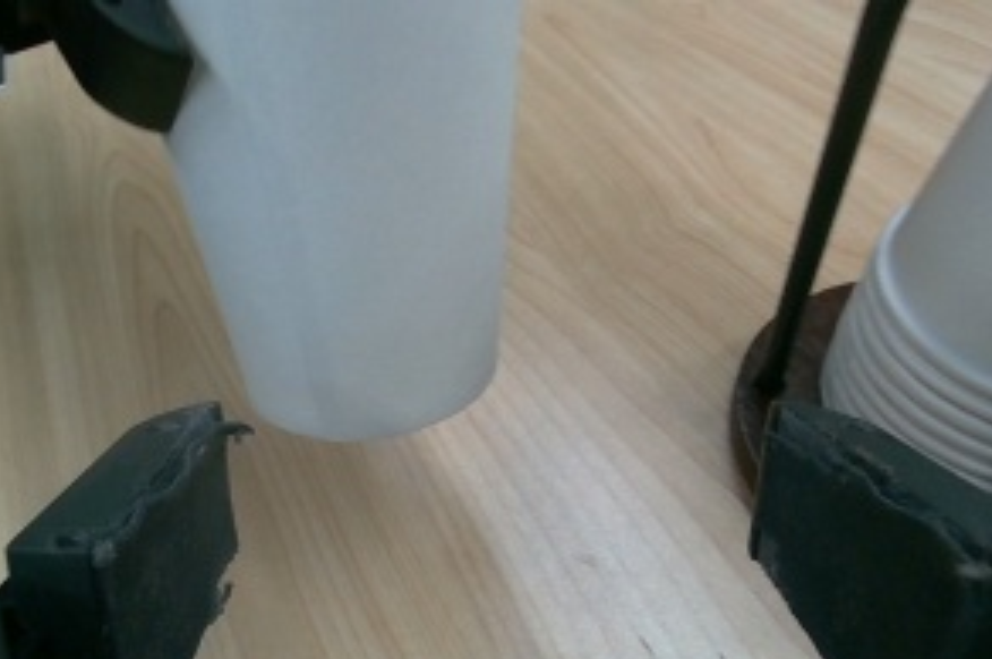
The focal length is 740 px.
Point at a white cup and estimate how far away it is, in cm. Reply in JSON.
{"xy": [341, 130], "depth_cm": 10.5}
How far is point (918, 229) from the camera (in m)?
0.153
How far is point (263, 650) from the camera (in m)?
0.189
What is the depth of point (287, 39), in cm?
9.7
